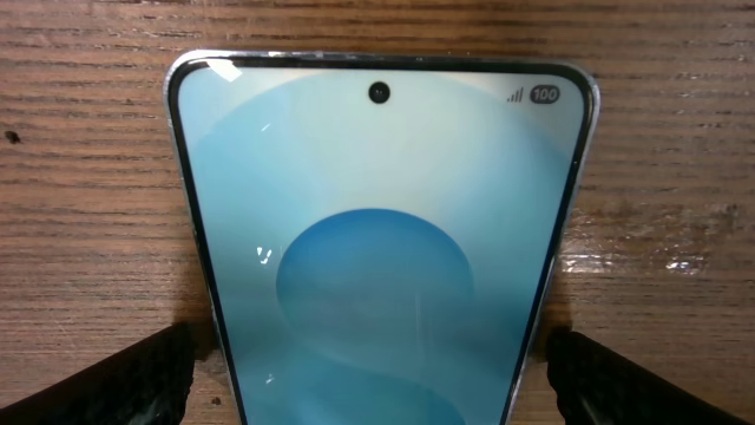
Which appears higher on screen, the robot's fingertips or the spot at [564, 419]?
The robot's fingertips are higher in the picture.
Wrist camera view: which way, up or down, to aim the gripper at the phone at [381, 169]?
Shift up, then it points at the phone at [381, 169].
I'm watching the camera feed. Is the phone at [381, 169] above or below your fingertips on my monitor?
The phone at [381, 169] appears above the fingertips in the picture.
